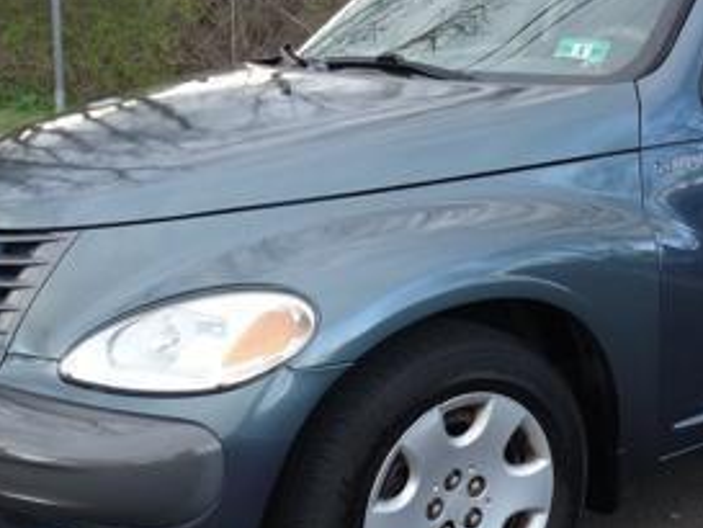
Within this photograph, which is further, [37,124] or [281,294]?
[37,124]

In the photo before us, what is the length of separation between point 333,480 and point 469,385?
360 mm

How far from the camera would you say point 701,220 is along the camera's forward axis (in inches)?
118

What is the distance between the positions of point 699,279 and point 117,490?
1.44 meters

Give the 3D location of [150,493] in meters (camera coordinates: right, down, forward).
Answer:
(-0.36, 0.42, 2.40)

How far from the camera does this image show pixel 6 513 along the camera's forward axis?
261 centimetres

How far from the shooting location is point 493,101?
2945mm

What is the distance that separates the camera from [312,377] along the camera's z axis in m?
2.44

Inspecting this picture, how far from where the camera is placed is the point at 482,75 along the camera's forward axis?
10.5ft

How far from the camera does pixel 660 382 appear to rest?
117 inches

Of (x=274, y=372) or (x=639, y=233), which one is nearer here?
(x=274, y=372)

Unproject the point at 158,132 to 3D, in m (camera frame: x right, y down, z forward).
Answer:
(-0.45, -0.31, 3.00)

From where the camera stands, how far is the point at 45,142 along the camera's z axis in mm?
3110

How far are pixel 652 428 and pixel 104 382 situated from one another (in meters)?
1.31

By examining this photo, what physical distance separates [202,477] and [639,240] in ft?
3.75

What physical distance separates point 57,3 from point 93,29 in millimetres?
1024

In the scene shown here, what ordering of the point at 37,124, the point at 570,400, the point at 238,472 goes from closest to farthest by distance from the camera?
1. the point at 238,472
2. the point at 570,400
3. the point at 37,124

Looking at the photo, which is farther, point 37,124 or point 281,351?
point 37,124

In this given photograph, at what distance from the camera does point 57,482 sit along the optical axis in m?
2.42

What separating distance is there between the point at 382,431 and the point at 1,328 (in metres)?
0.80

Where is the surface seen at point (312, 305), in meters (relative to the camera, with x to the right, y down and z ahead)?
(-0.07, 0.08, 2.48)

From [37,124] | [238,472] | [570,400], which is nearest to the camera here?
[238,472]

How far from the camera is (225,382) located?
7.98ft
